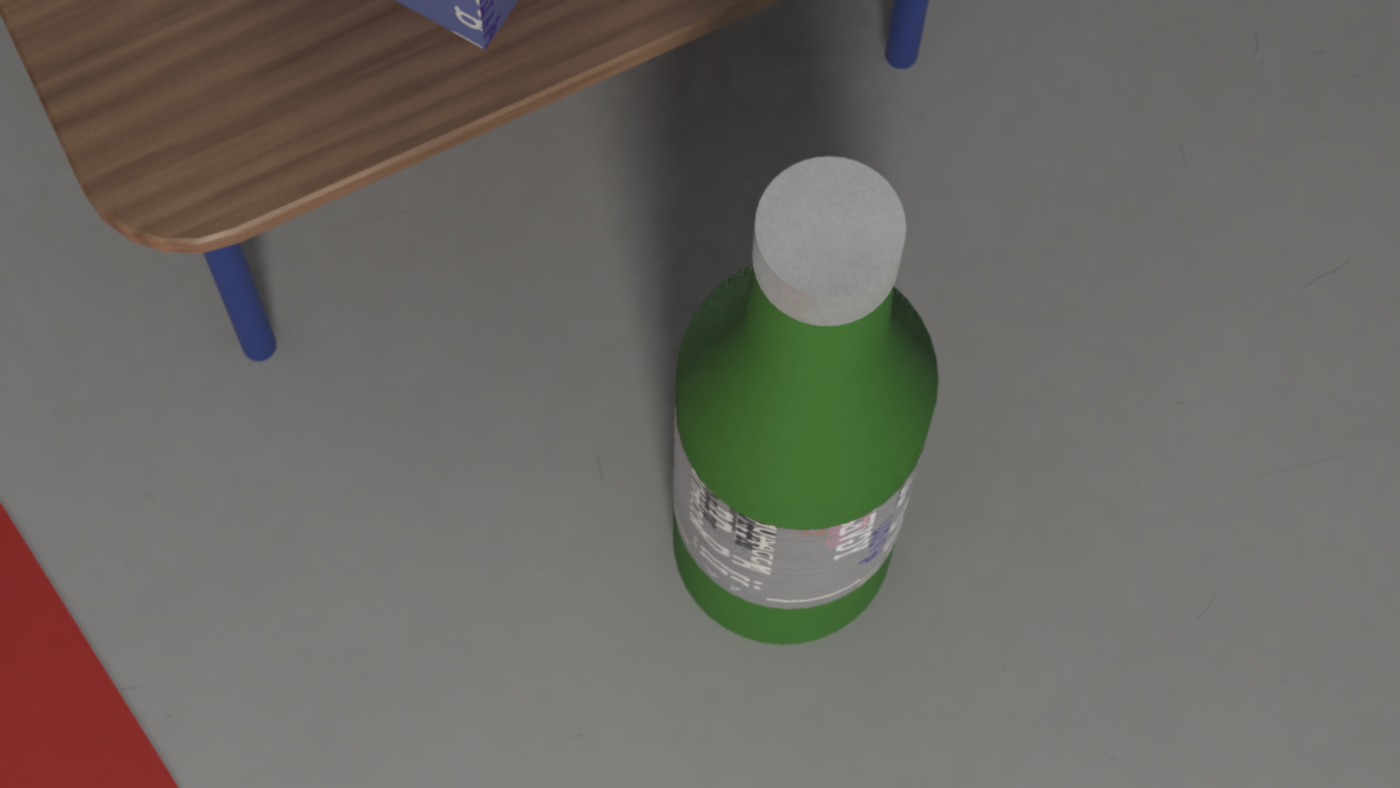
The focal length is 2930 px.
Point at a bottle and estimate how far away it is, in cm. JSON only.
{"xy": [802, 411], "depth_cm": 63.4}
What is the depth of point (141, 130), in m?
0.700
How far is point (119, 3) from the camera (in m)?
0.710
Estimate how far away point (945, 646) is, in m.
0.792
